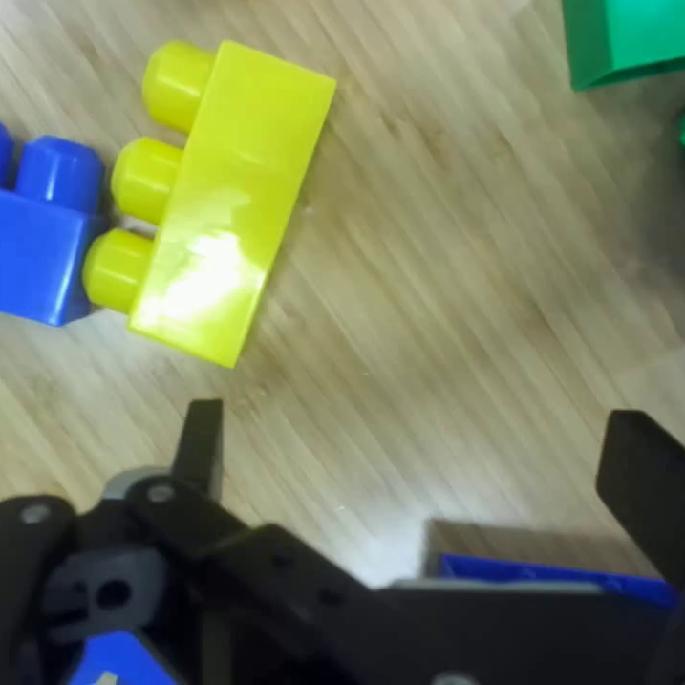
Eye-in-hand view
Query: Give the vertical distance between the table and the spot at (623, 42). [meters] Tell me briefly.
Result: Its height is 0.029 m.
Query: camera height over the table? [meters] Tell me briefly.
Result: It's 0.254 m up.
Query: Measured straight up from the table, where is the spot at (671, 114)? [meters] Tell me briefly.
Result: It's 0.000 m up.
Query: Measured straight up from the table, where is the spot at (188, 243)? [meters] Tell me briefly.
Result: It's 0.029 m up.
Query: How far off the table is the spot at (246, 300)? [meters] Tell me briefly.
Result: It's 0.029 m up.
